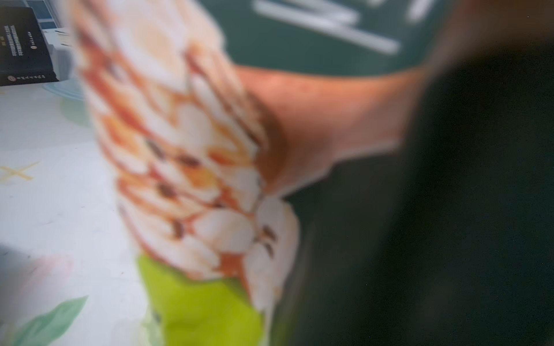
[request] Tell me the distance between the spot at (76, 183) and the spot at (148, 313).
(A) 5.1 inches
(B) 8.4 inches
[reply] (A) 5.1 inches
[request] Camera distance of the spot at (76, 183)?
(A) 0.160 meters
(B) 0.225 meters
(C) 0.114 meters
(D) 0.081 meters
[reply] (A) 0.160 meters
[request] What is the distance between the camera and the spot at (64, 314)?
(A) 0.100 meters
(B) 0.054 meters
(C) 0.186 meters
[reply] (A) 0.100 meters
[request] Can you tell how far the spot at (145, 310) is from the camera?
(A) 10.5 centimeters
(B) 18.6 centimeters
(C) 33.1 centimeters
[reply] (A) 10.5 centimeters
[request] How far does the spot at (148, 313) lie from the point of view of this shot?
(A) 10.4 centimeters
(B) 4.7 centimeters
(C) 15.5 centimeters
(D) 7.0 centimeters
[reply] (A) 10.4 centimeters
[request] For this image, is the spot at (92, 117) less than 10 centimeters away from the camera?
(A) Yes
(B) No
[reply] (B) No
